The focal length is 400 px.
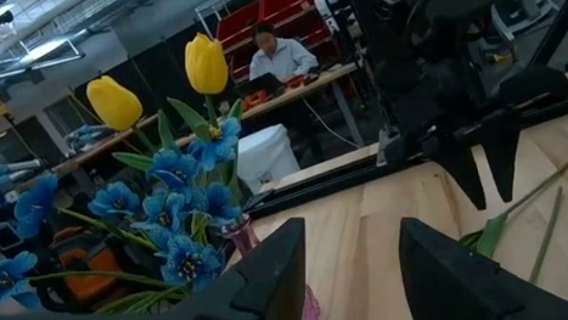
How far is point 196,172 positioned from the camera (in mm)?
241

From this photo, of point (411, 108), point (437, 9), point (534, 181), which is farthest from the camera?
point (534, 181)

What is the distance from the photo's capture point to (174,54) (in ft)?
13.544

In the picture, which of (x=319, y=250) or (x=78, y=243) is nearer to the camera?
(x=319, y=250)

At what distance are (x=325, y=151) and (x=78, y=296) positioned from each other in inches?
80.57

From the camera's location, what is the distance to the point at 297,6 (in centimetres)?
349.3

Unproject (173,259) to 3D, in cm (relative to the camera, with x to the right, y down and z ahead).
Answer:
(-5.3, 4.9, 19.8)

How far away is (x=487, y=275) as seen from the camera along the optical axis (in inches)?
2.66

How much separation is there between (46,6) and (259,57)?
2.968 meters

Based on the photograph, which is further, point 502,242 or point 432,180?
point 432,180

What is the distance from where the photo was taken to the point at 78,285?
2.660 m

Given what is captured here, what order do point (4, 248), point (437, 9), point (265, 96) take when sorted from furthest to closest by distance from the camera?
point (4, 248) → point (265, 96) → point (437, 9)

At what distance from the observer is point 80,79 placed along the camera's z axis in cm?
494.2

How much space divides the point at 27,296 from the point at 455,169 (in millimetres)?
357

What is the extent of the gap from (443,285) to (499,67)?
335.4 centimetres

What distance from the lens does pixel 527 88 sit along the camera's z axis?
31.4cm

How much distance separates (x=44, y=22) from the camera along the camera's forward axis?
470.1cm

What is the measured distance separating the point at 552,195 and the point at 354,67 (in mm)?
2435

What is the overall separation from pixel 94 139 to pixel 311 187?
3569 mm

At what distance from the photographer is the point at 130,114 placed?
350 mm

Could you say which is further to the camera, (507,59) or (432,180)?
(507,59)

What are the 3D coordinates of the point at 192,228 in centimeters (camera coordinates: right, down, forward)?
(-5.1, 3.9, 23.0)

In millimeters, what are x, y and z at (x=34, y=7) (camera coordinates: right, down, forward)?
(-2719, -1667, 4637)
